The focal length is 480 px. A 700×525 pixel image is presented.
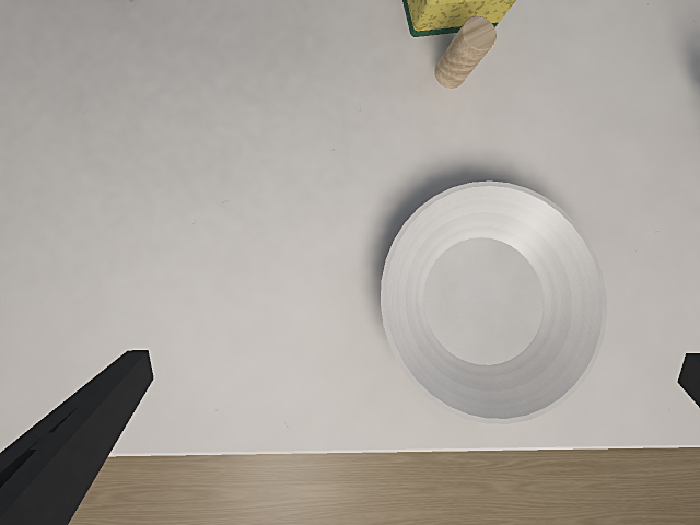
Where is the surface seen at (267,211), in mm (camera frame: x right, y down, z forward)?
(-49, -30, 284)

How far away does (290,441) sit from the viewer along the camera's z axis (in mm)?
271

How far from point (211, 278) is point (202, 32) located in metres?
0.15

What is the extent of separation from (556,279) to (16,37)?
1.144ft

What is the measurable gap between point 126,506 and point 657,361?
117.1cm

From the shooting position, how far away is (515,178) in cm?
31.5

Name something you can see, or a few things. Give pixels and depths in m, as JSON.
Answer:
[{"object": "cylinder", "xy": [465, 51], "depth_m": 0.275}]

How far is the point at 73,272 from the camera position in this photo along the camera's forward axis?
26.2 cm

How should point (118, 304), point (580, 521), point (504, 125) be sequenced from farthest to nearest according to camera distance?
point (580, 521)
point (504, 125)
point (118, 304)

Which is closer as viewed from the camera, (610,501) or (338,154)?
(338,154)

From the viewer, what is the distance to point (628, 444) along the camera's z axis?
0.31 metres

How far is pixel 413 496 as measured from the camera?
1.21 metres

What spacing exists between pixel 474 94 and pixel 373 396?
0.672ft

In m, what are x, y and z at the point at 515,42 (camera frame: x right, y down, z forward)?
(0.113, -0.151, 0.327)

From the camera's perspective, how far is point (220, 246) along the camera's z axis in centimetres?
27.7

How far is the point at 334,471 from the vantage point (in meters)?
1.19

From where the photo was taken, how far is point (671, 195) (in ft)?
1.10

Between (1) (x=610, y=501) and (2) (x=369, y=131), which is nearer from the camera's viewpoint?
(2) (x=369, y=131)
